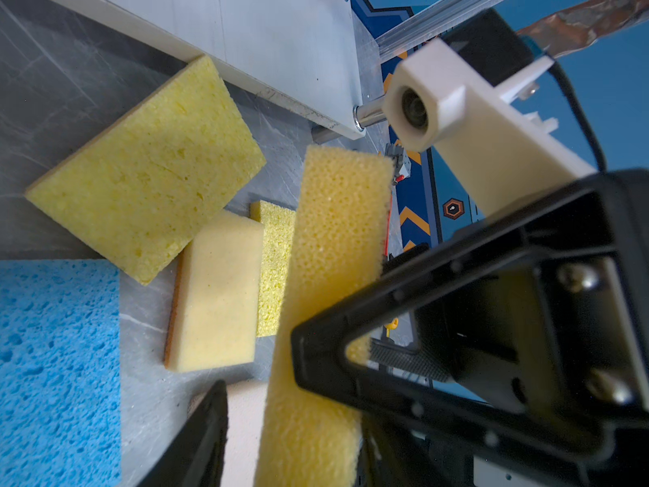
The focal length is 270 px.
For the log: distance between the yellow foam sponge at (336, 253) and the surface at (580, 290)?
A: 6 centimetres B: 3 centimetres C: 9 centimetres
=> A
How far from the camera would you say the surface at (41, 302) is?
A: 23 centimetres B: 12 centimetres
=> B
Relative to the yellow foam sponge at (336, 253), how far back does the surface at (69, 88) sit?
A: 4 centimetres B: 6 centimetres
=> B
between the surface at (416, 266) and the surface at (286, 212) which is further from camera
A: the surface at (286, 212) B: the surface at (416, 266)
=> A
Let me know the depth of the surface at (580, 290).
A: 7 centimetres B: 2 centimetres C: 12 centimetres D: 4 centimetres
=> A
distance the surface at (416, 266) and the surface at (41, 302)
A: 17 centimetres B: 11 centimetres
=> A
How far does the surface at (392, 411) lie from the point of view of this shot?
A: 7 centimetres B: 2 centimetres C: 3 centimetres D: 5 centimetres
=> A
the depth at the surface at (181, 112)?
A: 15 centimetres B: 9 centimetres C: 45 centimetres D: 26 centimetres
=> A
